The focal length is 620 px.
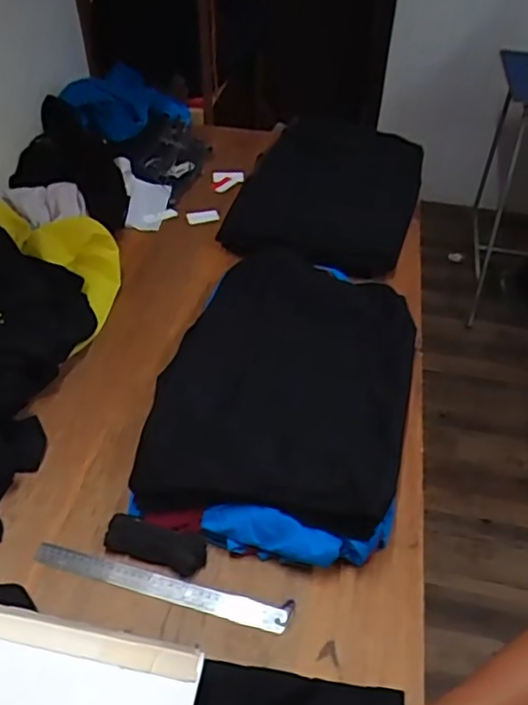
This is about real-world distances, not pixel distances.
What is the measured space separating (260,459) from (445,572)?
3.320 ft

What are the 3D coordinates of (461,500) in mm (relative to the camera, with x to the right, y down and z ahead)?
(566, 424, 1762)

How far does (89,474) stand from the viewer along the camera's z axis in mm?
875

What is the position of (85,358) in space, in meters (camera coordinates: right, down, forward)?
(-0.299, 0.011, 1.037)

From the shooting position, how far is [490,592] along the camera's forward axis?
1.595 metres

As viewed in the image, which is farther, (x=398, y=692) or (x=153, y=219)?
(x=153, y=219)

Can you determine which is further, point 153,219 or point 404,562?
point 153,219

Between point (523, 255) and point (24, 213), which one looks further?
point (523, 255)

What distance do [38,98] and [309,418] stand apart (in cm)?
101.3

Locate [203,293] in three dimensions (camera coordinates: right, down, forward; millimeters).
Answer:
(-115, -110, 1169)

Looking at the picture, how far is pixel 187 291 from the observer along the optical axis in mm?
1180

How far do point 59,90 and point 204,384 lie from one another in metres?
0.918

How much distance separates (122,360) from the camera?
1063mm

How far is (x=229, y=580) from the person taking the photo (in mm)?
769

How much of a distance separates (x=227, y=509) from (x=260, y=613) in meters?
0.129

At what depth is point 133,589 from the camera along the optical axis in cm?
76.1

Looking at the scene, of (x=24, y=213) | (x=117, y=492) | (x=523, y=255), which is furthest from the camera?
(x=523, y=255)

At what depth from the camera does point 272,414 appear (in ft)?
2.962

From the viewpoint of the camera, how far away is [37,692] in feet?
1.697

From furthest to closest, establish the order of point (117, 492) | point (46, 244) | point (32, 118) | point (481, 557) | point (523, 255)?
point (523, 255)
point (481, 557)
point (32, 118)
point (46, 244)
point (117, 492)

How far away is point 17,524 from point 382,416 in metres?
0.549

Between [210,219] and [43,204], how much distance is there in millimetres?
340

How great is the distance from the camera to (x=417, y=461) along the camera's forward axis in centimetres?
91.0
